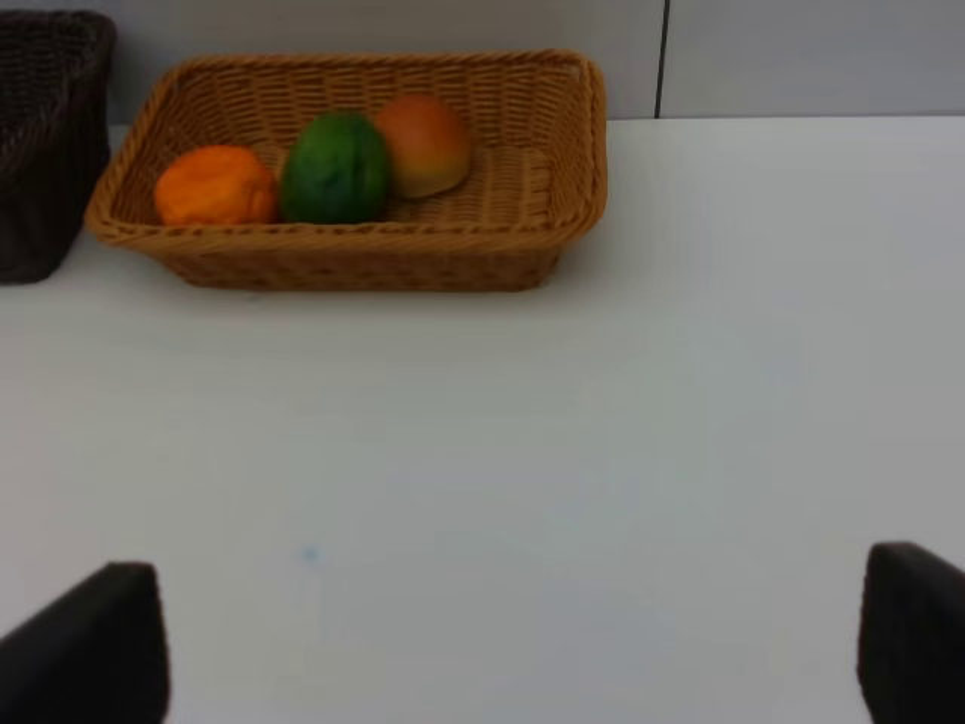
Sideways move to line up with the tan basket at column 362, row 258, please. (in cm) Leave out the unit. Positive means right.
-6.9
How far forward until the jaws are level with the tan basket at column 362, row 258? (in cm) Leave out the unit.
39.5
